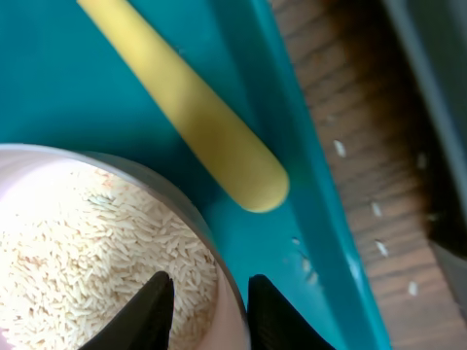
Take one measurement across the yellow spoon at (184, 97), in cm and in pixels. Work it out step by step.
Physical size ~ 1.8 cm
Edges: (166, 114), (204, 80)
Apparent size = sqrt((204 - 166)**2 + (114 - 80)**2) = 51 px
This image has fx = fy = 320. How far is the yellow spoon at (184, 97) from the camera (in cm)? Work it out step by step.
Distance = focal length * physical size / apparent size = 320 * 1.8 / 51 = 11.3 cm
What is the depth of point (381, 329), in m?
0.12
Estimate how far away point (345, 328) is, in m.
0.13
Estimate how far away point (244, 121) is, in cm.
11.4
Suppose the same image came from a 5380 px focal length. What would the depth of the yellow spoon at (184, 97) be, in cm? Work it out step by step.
Distance = focal length * physical size / apparent size = 5380 * 1.8 / 51 = 189.9 cm
